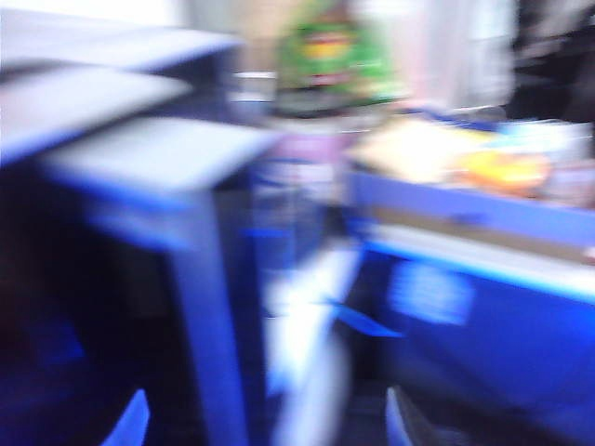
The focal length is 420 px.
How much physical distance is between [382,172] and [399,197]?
0.133 ft

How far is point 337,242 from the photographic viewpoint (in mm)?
498

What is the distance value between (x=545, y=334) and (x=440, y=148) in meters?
0.26

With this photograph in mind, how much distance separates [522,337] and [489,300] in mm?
61

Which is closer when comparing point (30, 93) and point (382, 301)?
point (30, 93)

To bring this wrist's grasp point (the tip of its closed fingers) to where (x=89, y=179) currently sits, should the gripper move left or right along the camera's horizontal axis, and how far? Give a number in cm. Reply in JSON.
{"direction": "left", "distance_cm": 3.8}

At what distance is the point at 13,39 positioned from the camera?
149 mm

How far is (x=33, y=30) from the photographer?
0.17 metres

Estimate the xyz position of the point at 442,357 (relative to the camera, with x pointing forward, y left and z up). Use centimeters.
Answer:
(56.8, -18.5, -17.9)

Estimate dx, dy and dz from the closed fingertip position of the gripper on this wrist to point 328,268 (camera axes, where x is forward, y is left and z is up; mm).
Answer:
(371, -35, -11)

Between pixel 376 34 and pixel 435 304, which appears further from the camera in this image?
pixel 376 34

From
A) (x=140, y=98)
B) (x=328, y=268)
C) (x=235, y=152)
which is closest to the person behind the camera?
(x=235, y=152)

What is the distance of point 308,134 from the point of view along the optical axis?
61.1 centimetres

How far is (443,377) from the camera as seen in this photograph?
0.58 m

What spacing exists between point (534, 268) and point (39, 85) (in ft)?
1.63

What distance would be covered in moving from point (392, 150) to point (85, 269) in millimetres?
484

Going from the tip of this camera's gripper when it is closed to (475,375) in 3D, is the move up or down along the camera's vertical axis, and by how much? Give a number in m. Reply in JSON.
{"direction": "down", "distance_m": 0.163}

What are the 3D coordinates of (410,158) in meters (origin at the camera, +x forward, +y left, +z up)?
(0.540, -0.135, 0.084)

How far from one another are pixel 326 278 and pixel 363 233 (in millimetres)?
98

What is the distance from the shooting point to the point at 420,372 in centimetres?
59.9

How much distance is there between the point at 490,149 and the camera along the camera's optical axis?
0.57 metres

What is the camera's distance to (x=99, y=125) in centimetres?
10.2

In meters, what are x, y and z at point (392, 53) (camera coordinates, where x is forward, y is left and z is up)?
(0.718, -0.148, 0.290)

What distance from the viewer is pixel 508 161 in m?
0.54

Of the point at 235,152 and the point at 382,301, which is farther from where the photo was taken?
the point at 382,301

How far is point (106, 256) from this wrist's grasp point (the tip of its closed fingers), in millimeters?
54

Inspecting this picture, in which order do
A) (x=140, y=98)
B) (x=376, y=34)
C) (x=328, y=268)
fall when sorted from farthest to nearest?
(x=376, y=34)
(x=328, y=268)
(x=140, y=98)
